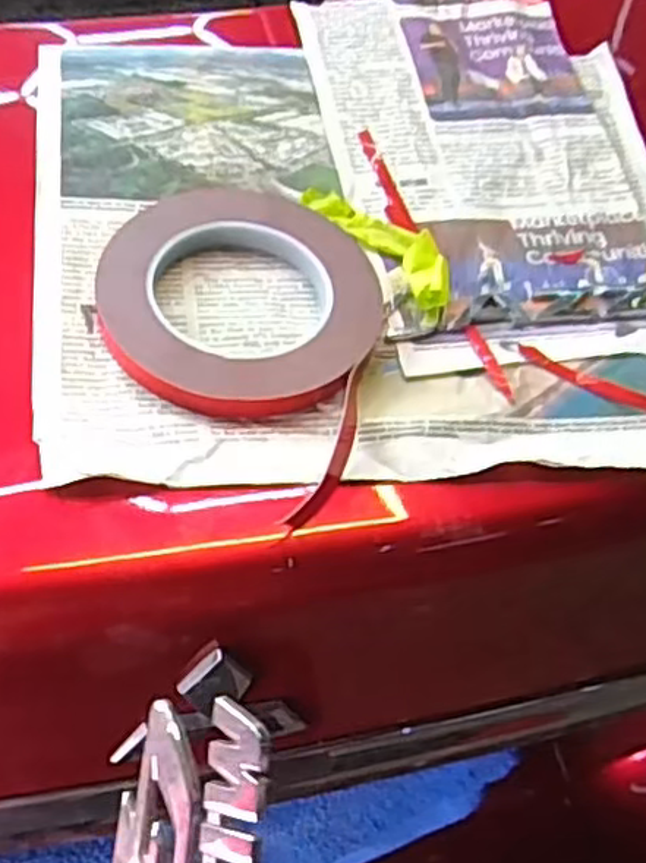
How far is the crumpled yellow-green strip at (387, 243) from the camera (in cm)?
41.2
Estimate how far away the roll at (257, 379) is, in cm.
38.6
